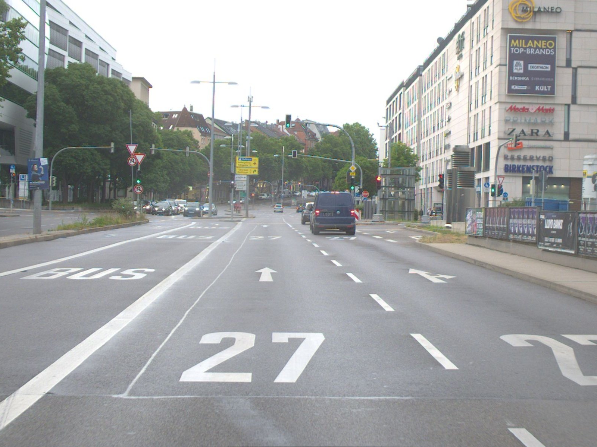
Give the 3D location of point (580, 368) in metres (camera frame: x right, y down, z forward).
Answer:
(2.64, 1.35, 11.98)

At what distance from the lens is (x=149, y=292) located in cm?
2043

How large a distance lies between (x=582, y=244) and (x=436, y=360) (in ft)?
50.1

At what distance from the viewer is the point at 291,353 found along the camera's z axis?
1272 cm

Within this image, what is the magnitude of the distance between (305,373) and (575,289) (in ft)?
35.6

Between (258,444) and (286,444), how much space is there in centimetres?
19

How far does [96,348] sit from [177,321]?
10.0 feet

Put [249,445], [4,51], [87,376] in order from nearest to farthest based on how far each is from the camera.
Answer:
[249,445], [87,376], [4,51]

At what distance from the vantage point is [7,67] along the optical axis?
7673 centimetres

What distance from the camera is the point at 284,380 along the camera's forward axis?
35.5ft

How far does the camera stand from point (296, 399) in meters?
9.88

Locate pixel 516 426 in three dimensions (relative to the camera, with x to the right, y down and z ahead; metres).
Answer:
(1.51, 1.40, 8.84)

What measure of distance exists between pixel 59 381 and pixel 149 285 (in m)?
11.8

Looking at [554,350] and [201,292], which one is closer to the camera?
[554,350]

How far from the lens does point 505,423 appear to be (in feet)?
29.1

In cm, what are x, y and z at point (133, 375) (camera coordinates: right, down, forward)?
(-143, 131, 1110)

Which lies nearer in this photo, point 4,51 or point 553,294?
point 553,294

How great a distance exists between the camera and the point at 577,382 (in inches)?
430

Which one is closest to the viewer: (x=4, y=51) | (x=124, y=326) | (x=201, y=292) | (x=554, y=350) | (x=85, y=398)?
(x=85, y=398)

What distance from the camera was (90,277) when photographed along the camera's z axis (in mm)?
24365

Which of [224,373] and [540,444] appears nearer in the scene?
[540,444]

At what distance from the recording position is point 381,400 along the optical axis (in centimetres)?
986

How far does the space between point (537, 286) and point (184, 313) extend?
344 inches
